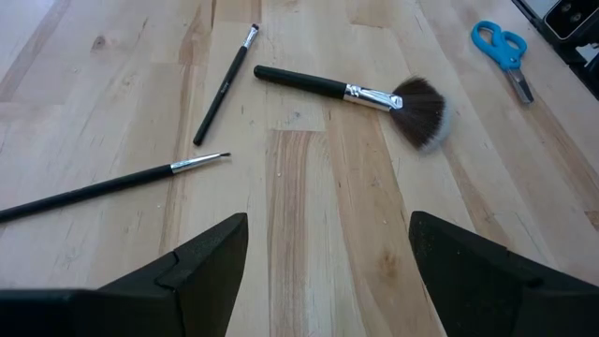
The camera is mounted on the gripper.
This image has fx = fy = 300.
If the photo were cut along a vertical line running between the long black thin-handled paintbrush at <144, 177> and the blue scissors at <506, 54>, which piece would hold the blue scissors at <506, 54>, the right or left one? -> Right
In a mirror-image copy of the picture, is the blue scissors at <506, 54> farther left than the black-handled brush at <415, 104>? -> Yes
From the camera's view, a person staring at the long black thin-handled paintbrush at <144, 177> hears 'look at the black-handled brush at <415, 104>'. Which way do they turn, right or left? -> Right
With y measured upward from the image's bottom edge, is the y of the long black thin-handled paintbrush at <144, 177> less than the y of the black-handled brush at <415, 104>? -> Yes
